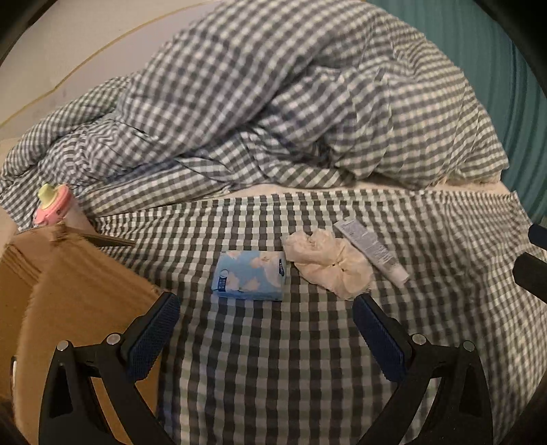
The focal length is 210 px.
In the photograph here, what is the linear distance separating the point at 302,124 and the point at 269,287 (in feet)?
0.68

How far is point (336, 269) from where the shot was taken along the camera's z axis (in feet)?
0.65

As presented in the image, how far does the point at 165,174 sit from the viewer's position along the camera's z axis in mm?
306

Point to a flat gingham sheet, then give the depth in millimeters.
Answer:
(307, 359), 164 millimeters

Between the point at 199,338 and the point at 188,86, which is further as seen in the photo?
the point at 188,86

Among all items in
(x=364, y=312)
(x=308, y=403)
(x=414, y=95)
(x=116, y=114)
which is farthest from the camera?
(x=116, y=114)

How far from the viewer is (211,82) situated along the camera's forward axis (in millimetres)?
213

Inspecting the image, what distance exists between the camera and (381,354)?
0.07m

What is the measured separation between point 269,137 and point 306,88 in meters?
0.10

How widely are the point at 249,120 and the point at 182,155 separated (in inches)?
4.66

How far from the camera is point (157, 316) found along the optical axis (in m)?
0.08

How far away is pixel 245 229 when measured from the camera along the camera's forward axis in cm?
27.6

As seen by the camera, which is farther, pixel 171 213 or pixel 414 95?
pixel 171 213

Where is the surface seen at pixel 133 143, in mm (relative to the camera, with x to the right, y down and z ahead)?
(-197, -135, 247)

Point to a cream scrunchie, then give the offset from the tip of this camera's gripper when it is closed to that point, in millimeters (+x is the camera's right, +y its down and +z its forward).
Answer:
(328, 267), offset (61, -3, 69)

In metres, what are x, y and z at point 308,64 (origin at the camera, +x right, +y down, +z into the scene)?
(0.054, -0.216, 0.200)

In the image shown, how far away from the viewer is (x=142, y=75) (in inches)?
7.43

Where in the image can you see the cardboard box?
[68, 291]

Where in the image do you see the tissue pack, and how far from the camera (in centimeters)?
(251,279), 20.6 centimeters

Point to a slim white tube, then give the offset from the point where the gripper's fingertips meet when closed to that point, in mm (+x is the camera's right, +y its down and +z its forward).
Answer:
(370, 251), offset (121, -15, 91)

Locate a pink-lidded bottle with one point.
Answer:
[51,205]

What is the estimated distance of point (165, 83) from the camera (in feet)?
0.66

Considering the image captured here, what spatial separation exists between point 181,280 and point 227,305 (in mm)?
67
